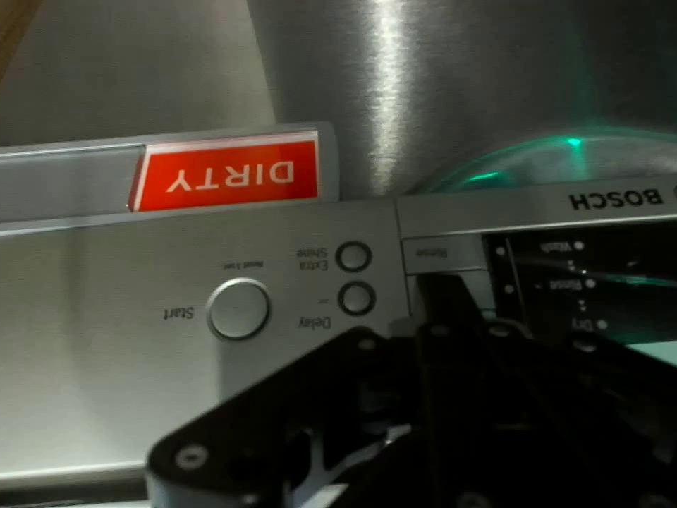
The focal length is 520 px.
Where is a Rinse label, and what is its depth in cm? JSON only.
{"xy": [445, 253], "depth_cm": 18.7}
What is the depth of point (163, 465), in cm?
8.2
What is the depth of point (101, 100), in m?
0.266
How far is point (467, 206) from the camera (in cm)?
19.6
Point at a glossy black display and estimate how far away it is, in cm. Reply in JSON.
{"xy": [664, 296], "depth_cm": 17.7}
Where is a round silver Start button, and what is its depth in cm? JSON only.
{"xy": [239, 309], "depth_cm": 18.1}
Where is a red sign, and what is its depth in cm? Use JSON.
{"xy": [230, 173], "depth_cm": 22.6}
